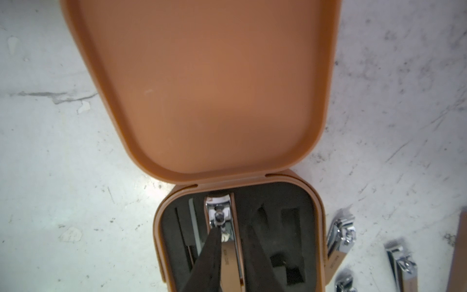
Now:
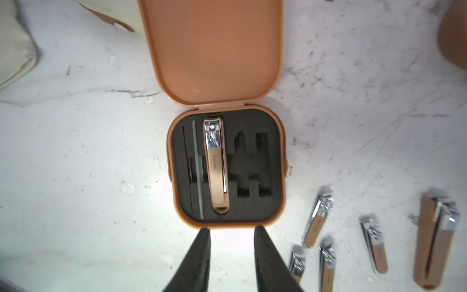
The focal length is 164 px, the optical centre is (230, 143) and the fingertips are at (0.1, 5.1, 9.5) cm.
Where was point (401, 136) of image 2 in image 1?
[443, 137]
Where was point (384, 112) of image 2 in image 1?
[422, 106]
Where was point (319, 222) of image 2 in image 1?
[337, 258]
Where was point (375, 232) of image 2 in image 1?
[408, 265]
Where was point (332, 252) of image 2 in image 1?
[352, 291]
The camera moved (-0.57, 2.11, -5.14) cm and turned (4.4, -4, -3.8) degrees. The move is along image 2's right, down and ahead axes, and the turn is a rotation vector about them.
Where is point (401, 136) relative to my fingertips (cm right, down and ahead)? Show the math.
Match in image 1: (443, 137)
Lens distortion: small
Corrected for the turn = (443, 137) rotated by (-4.4, 4, 3.8) degrees = (477, 166)
Parallax in x = 477 - 401 = 76 px
Pixels from centre = 477 - 230 = 247 px
Depth = (focal length × move right - pixels from centre × move ahead) / parallax = (164 × (-0.57) - 247 × (-5.14)) / 76 = (-93.48 - (-1269.58)) / 76 = 1176.1 / 76 = 15.5 cm
Right of the camera ≈ 16.3 cm
Down from the camera ≈ -0.6 cm
Offset = (right, down, depth) - fingertips = (16.3, -0.6, 15.5) - (0.1, 5.1, 9.5) = (16.2, -5.7, 6.0) cm
Would the fingertips close on that exact spot? no
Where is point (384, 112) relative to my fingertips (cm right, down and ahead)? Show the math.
Match in image 1: (422, 106)
Lens distortion: small
Corrected for the turn = (422, 106) rotated by (-4.4, 4, 3.8) degrees = (451, 130)
Parallax in x = 451 - 384 = 67 px
Pixels from centre = 451 - 230 = 221 px
Depth = (focal length × move right - pixels from centre × move ahead) / parallax = (164 × (-0.57) - 221 × (-5.14)) / 67 = (-93.48 - (-1135.94)) / 67 = 1042.46 / 67 = 15.6 cm
Right of the camera ≈ 14.7 cm
Down from the camera ≈ -2.7 cm
Offset = (right, down, depth) - fingertips = (14.7, -2.7, 15.6) - (0.1, 5.1, 9.5) = (14.6, -7.8, 6.1) cm
Would the fingertips close on that exact spot? no
